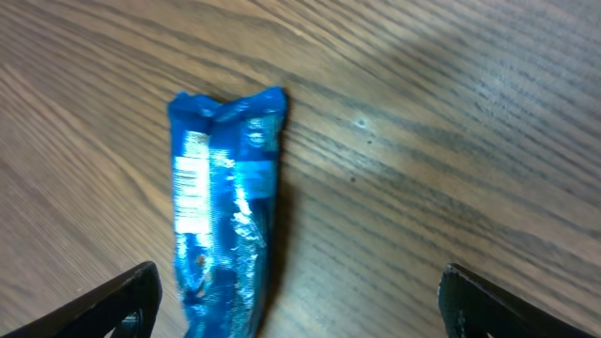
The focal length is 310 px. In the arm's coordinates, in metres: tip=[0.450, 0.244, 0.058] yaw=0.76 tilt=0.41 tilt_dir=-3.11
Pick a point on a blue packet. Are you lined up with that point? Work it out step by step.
Blue packet: pixel (223, 132)
Where the gripper would land: (336, 217)
Offset right in the image ≈ -0.051 m
Offset up in the image ≈ 0.043 m
Image right, in the arm's axes = (cos(yaw), sin(yaw)) = (cos(0.76), sin(0.76)) = (0.725, 0.689)
Image up, in the arm's axes = (-sin(yaw), cos(yaw)) = (-0.689, 0.725)
Move = offset right × image right + offset up × image up = -0.051 × (0.725, 0.689) + 0.043 × (-0.689, 0.725) = (-0.067, -0.004) m
New position = tip + move = (0.450, 0.244) + (-0.067, -0.004) = (0.383, 0.240) m
Distance to move = √((-0.067)² + (-0.004)²) = 0.067 m
Lined up (within 0.02 m)? 0.067 ≥ 0.02, so no
